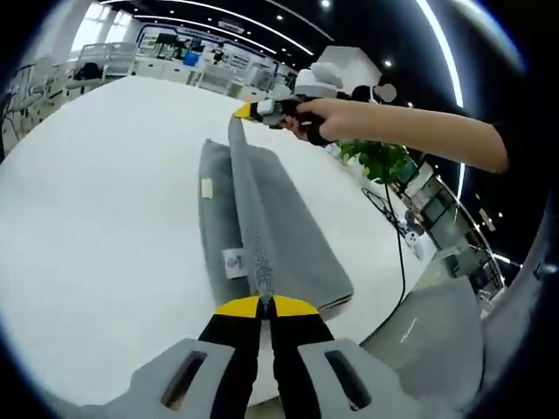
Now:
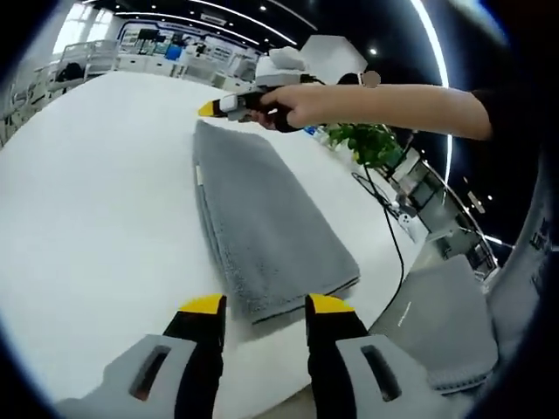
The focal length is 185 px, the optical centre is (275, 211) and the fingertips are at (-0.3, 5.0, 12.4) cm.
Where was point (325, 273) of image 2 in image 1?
[317, 289]
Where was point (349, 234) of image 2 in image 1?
[351, 251]
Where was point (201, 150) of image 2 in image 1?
[207, 166]
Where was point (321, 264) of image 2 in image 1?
[316, 281]
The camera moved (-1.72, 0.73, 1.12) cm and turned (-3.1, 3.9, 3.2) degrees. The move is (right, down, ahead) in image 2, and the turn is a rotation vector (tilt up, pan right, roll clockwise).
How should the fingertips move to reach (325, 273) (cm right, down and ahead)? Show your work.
Same point in image 1: (317, 289)
Lens distortion: small
Corrected for the turn = (317, 289) rotated by (3.1, -3.9, -3.2) degrees = (307, 274)
Parallax in x = 307 - 325 = -18 px
Pixels from centre = 307 - 275 = 32 px
Depth = (focal length * move right - pixels from centre * move ahead) / parallax = (185 * (-1.72) - 32 * 1.12) / (-18) = (-318.2 - 35.84) / (-18) = -354.04 / (-18) = 19.7 cm
Right of the camera ~ 5.7 cm
Down from the camera ~ 7.0 cm
Offset = (right, down, depth) - fingertips = (5.7, 7.0, 19.7) - (-0.3, 5.0, 12.4) = (6.0, 2.0, 7.3) cm
Would closing now pinch that exact spot? no
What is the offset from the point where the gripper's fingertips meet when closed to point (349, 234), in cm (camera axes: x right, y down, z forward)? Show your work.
Same point in image 1: (351, 251)
Lens distortion: small
Corrected for the turn = (351, 251) rotated by (3.1, -3.9, -3.2) degrees = (338, 236)
Parallax in x = 338 - 349 = -11 px
Pixels from centre = 338 - 275 = 63 px
Depth = (focal length * move right - pixels from centre * move ahead) / parallax = (185 * (-1.72) - 63 * 1.12) / (-11) = (-318.2 - 70.56) / (-11) = -388.76 / (-11) = 35.3 cm
Right of the camera ~ 15.1 cm
Down from the camera ~ 4.6 cm
Offset = (right, down, depth) - fingertips = (15.1, 4.6, 35.3) - (-0.3, 5.0, 12.4) = (15.4, -0.4, 22.9) cm
Would closing now pinch that exact spot? no
